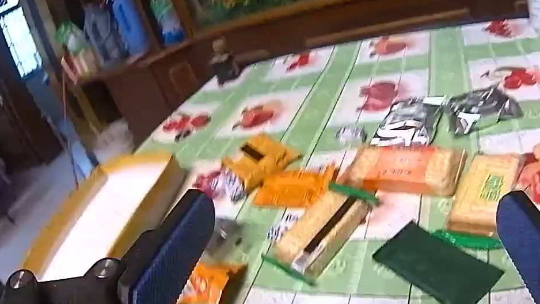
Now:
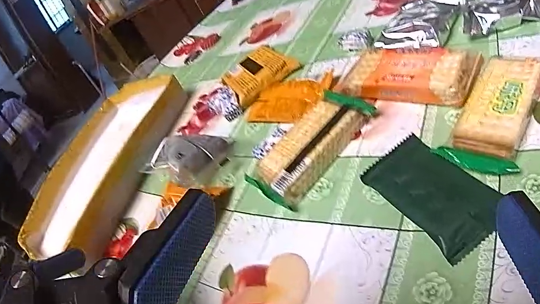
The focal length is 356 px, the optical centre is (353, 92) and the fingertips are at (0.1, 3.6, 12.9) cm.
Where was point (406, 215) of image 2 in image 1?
[414, 284]
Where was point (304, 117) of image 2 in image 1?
[314, 205]
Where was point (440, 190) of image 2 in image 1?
[440, 264]
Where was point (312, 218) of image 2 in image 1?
[330, 291]
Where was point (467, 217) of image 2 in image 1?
[464, 283]
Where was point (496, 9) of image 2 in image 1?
[476, 110]
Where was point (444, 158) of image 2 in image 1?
[441, 239]
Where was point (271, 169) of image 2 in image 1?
[289, 250]
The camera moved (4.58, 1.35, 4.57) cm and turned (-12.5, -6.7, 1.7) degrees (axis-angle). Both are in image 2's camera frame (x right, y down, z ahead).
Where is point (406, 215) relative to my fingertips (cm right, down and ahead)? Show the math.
Match in image 1: (414, 284)
Lens distortion: too large to triangulate
Estimated depth ≈ 21.3 cm
Right of the camera ≈ 3.3 cm
Down from the camera ≈ 7.8 cm
Offset = (right, down, depth) - fingertips = (3.3, 7.8, 21.3) - (0.1, 3.6, 12.9) = (3.2, 4.2, 8.4) cm
Would the fingertips close on that exact spot? no
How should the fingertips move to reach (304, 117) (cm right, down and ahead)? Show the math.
Match in image 1: (314, 205)
Lens distortion: small
Without the rotation = (314, 205) rotated by (12.5, 6.7, -1.7) degrees = (359, 124)
Shift in x = 359 - 304 = 55 px
Pixels from centre = 359 - 353 = 6 px
Depth = (focal length × move right - pixels from centre × move ahead) / shift = (356 × 4.58 - 6 × 4.57) / 55 = (1630.48 - 27.42) / 55 = 1603.06 / 55 = 29.1 cm
Right of the camera = (x - centre x) × depth / focal length = (304 - 353) × 29.1 / 356 = -4.0 cm
Down from the camera = (y - centre y) × depth / focal length = (117 - 92) × 29.1 / 356 = 2.0 cm
Offset = (right, down, depth) - fingertips = (-4.0, 2.0, 29.1) - (0.1, 3.6, 12.9) = (-4.1, -1.6, 16.2) cm
Would the fingertips close on that exact spot? no
